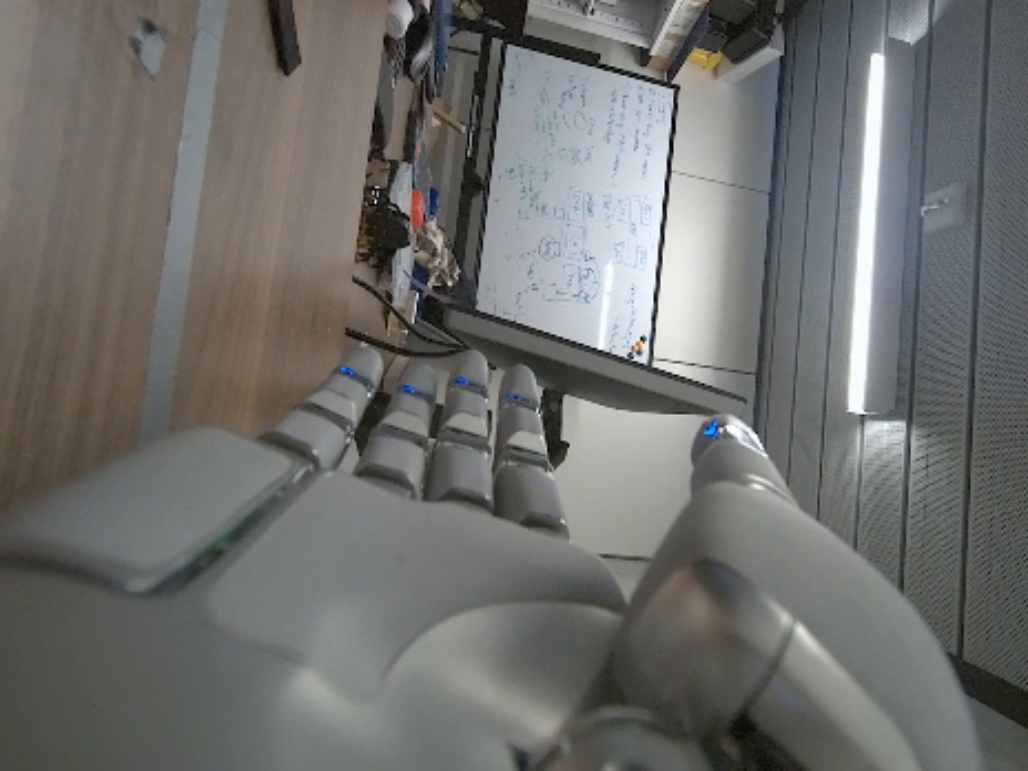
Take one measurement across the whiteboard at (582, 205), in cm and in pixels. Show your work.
Physical size ≈ 74.5 cm
Edges: (489, 196), (663, 214)
Apparent size = √((663 − 489)² + (214 − 196)²) = 175 px
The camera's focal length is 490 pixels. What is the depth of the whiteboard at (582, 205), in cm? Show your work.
Distance = focal length × physical size ÷ apparent size = 490 × 74.5 ÷ 175 = 208.6 cm
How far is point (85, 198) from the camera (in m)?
0.15
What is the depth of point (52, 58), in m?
0.13
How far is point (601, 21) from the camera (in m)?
2.16
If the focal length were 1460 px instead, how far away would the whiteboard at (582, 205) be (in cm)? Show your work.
Distance = focal length × physical size ÷ apparent size = 1460 × 74.5 ÷ 175 = 621.5 cm
